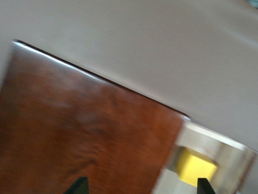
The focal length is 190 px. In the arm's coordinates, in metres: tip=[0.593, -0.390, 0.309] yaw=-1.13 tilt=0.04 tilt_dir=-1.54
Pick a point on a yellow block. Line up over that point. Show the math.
Yellow block: at (193, 165)
Where the gripper would land: (144, 153)
Error right in the picture ≈ 0.080 m
Error up in the picture ≈ -0.034 m
Picture right, in the arm's axes = (cos(yaw), sin(yaw)) = (cos(-1.13), sin(-1.13)) = (0.427, -0.904)
Picture up, in the arm's axes = (-sin(yaw), cos(yaw)) = (0.904, 0.427)
Move = error right · picture right + error up · picture up = 0.080 · (0.427, -0.904) + (-0.034) · (0.904, 0.427) = (0.003, -0.087) m
Target = tip + move = (0.593, -0.390) + (0.003, -0.087) = (0.596, -0.477) m
Distance to move = √(0.003² + (-0.087)²) = 0.087 m
Already lined up (within 0.02 m)? 0.087 ≥ 0.02, so no
